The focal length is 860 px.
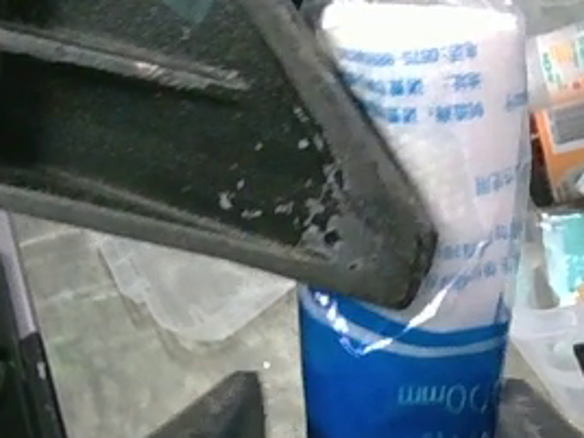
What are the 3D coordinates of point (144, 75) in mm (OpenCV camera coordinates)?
(-20, -20, 127)

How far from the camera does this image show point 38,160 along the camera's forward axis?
140 millimetres

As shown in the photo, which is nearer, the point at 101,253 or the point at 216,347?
the point at 216,347

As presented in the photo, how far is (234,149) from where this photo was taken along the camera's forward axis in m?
0.13

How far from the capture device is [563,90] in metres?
0.39

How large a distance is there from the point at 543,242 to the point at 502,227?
10.54 inches

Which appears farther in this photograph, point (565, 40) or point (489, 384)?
point (565, 40)

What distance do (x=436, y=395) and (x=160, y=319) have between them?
0.37m

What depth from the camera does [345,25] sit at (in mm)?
118

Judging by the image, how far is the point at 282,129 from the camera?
0.12 m

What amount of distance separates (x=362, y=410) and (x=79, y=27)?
0.231ft

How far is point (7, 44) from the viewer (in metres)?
0.13

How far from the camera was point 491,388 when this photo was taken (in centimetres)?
12.6

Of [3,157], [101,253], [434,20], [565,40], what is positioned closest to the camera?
[434,20]

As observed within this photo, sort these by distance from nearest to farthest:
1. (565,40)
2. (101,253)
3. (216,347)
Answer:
(565,40)
(216,347)
(101,253)

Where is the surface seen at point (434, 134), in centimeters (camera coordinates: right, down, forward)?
(1.9, -1.1, 11.5)

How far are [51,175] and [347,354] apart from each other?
54 millimetres

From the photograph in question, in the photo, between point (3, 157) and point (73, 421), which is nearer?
point (3, 157)

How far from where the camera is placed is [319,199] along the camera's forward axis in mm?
121

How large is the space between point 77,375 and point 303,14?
40.1cm

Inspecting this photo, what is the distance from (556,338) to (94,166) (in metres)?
0.16

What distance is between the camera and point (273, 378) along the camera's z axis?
43.1cm

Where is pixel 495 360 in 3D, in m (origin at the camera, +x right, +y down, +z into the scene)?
(0.030, 0.021, 0.124)
